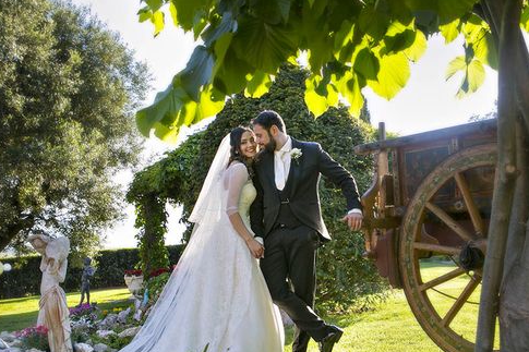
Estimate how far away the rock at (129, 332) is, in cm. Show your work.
Opposite edges: (117, 334), (139, 330)
Physical span ≈ 26.0 cm
Span in the image = √((139 - 117)² + (334 - 330)²) = 22 px
Focal length ≈ 610 px
Depth = focal length × physical span / span in the image = 610 × 26.0 / 22 = 720.9 cm
